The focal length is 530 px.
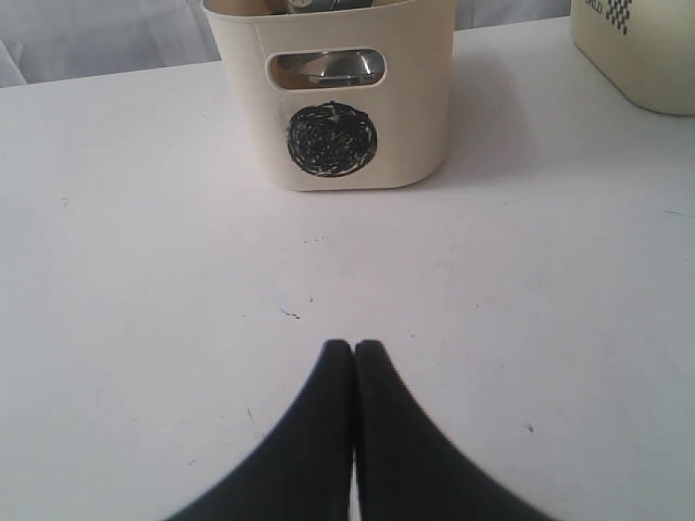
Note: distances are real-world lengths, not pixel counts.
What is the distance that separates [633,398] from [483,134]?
0.276m

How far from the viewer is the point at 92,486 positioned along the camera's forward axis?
25.7 cm

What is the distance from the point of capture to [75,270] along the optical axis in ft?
1.282

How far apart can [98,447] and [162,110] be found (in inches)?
16.23

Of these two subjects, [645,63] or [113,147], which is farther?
[113,147]

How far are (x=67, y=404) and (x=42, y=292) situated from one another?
112 mm

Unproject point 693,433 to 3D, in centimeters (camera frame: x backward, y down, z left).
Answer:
(-24.6, 9.0, -15.8)

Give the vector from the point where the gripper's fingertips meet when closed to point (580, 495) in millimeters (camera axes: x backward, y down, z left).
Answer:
(-110, 78, -98)

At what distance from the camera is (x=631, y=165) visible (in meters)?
0.418

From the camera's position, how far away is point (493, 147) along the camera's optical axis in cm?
46.0

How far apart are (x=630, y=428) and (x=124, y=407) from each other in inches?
10.03

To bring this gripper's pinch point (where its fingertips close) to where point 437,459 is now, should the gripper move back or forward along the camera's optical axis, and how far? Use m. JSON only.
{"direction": "back", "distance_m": 0.047}

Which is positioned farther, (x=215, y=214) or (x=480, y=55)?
(x=480, y=55)

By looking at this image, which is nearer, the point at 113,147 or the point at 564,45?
the point at 113,147

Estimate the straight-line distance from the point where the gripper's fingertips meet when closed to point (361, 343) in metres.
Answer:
0.171

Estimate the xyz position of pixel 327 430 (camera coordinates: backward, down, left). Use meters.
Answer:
(-0.080, 0.029, 0.003)

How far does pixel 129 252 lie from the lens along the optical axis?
40.2cm

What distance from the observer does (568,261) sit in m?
0.343

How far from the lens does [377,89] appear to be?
1.181 ft

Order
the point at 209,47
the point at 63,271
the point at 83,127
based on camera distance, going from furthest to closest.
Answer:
the point at 209,47
the point at 83,127
the point at 63,271

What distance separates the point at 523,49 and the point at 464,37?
0.081 meters

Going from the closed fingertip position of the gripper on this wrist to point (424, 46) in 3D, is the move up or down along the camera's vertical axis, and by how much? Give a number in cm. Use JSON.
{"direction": "up", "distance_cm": 15.4}

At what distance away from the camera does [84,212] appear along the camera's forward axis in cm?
45.1

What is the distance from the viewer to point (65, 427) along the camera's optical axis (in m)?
0.285

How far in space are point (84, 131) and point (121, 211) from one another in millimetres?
180

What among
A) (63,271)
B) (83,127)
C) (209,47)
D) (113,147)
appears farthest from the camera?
(209,47)

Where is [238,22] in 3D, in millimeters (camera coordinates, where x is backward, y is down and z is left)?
(-340, -135, 68)
